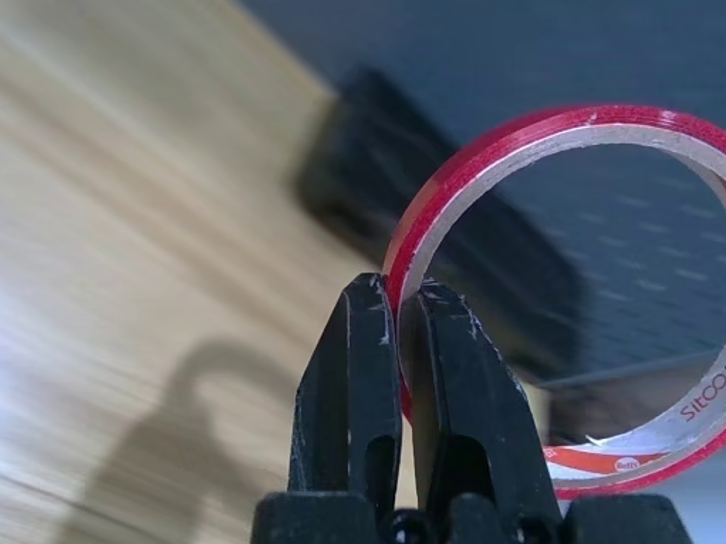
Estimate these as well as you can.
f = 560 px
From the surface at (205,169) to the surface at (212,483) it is 12.0cm.
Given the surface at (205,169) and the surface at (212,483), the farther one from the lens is the surface at (205,169).
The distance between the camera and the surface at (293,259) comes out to 24.2cm.
